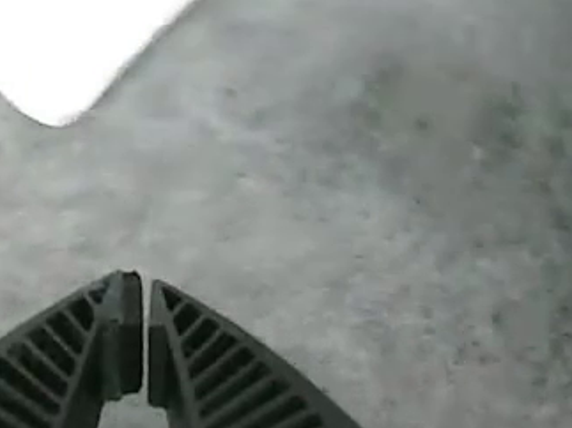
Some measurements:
<question>i need the depth for pixel (392, 299)
A) 11 cm B) 22 cm</question>
<answer>B)</answer>
<question>Of the two, pixel (181, 315) and pixel (381, 135), which is closest to the camera?
A) pixel (181, 315) B) pixel (381, 135)</question>
<answer>A)</answer>
<question>Now find how far pixel (537, 370) is from pixel (509, 135).
A) 5 cm B) 7 cm</question>
<answer>B)</answer>
<question>Estimate the distance between the camera and pixel (546, 165).
A) 22 cm B) 36 cm</question>
<answer>A)</answer>
